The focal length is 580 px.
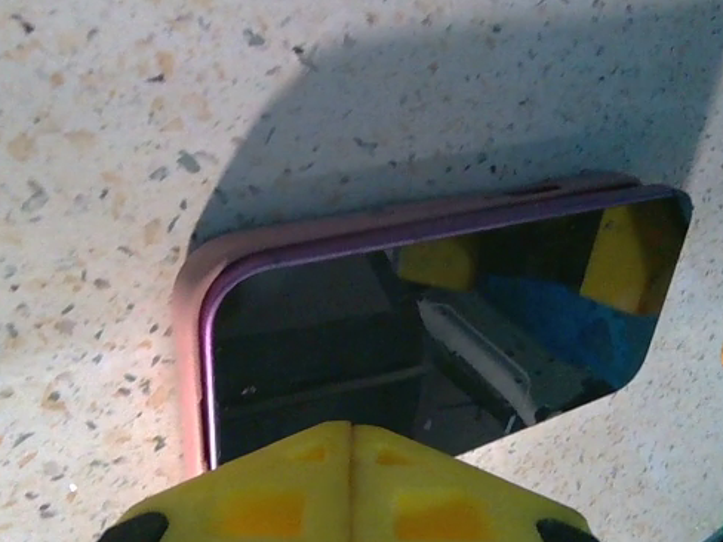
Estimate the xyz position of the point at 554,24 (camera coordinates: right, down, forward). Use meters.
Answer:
(0.051, -0.065, 0.149)

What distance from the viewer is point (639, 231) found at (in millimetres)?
165

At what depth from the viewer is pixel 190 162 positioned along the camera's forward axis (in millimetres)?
107

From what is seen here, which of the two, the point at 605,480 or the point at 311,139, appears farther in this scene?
the point at 605,480

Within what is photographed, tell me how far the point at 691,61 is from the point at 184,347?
0.183 meters

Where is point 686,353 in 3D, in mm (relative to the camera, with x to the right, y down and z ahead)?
(144, 36, 260)

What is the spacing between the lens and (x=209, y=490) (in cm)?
6.9

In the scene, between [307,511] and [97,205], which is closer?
[307,511]

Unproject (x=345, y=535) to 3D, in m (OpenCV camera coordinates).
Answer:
(-0.002, 0.028, 0.062)

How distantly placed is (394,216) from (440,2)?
0.049m

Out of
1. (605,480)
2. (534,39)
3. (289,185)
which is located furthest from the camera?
(605,480)

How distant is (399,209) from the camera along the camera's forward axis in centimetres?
13.3

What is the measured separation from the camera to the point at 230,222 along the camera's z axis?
0.116 meters

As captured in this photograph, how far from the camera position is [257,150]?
0.114 metres

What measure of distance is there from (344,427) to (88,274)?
55 mm

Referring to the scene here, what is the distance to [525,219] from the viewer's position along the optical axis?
0.138 m

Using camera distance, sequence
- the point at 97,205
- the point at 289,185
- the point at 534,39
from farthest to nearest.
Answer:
the point at 534,39 > the point at 289,185 > the point at 97,205

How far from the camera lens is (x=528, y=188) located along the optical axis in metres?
0.157

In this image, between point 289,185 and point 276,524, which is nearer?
point 276,524

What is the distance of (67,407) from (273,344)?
41 mm

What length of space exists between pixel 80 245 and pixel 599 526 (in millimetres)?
259

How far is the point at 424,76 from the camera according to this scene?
5.17 inches
